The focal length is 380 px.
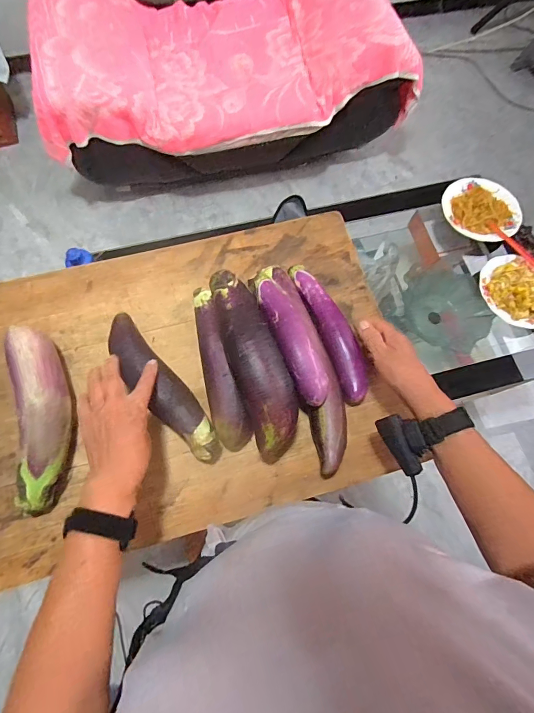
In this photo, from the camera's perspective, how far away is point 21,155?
1610 millimetres

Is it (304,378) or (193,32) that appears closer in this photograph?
(304,378)

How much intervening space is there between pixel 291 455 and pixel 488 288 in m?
0.723

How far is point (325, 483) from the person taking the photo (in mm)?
527

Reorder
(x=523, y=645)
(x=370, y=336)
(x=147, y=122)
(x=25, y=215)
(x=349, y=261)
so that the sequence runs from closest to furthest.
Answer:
(x=523, y=645) → (x=370, y=336) → (x=349, y=261) → (x=147, y=122) → (x=25, y=215)

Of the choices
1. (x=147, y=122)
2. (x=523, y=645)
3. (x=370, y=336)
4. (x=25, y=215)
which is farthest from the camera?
(x=25, y=215)

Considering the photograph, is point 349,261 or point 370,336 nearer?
point 370,336

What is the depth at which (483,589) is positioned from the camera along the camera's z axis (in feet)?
0.871

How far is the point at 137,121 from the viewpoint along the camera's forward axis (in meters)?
1.161

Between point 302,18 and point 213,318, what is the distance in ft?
4.534

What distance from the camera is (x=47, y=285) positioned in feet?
1.937

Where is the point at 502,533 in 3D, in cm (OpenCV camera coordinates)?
(22.8, 17.1, 40.2)

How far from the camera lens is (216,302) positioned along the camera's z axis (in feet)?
1.706

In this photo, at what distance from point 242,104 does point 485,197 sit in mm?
792

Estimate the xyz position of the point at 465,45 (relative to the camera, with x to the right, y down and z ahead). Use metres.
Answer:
(0.945, -1.488, 1.813)

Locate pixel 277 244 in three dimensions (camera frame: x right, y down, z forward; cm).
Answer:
(1.5, -18.6, 62.4)

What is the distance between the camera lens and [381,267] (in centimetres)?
108.7

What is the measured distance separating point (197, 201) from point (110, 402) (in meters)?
1.283

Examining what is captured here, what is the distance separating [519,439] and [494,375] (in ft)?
1.770

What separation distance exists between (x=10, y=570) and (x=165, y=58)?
58.31 inches

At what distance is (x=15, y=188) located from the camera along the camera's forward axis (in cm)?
151.2

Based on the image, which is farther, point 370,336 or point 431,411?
point 370,336

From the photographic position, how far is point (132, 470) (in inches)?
16.28
